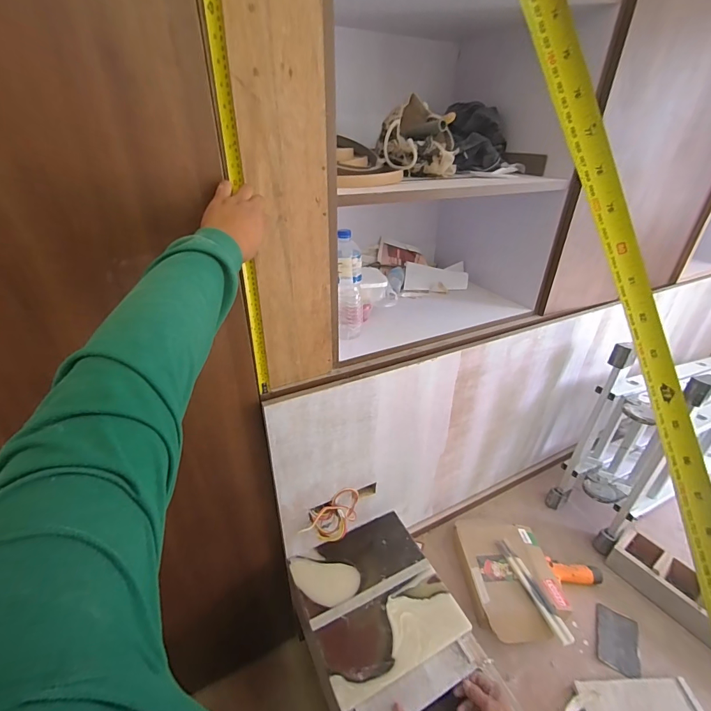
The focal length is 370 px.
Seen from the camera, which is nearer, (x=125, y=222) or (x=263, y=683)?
(x=125, y=222)

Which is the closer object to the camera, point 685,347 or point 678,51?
point 678,51

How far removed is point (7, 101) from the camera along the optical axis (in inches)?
16.66

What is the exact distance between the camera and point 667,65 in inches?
34.57

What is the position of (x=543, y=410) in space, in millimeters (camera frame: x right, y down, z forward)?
(684, 201, 1347)

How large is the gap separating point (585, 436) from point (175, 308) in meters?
1.37

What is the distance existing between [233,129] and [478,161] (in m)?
0.75

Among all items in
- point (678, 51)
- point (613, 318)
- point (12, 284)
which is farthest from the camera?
point (613, 318)

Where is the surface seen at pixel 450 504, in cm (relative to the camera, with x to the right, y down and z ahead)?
(33.0, 51.8, 128.6)

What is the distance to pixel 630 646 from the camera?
0.99m

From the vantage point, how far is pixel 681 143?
101.6 cm

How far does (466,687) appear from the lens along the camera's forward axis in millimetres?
810

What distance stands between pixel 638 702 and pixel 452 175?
53.28 inches

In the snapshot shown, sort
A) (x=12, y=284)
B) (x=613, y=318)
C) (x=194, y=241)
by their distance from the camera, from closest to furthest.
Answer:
(x=194, y=241), (x=12, y=284), (x=613, y=318)

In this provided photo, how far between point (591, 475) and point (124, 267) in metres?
1.49

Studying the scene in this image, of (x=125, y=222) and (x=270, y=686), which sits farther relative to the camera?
(x=270, y=686)

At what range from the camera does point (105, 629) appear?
0.19m

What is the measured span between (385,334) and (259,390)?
38.0 centimetres

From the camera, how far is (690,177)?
111.4cm

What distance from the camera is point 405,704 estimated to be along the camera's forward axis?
0.79 meters

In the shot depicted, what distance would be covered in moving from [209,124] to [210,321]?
31.5 centimetres

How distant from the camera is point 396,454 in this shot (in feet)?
3.37

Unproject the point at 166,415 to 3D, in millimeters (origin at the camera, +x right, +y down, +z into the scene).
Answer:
(-150, 47, 294)
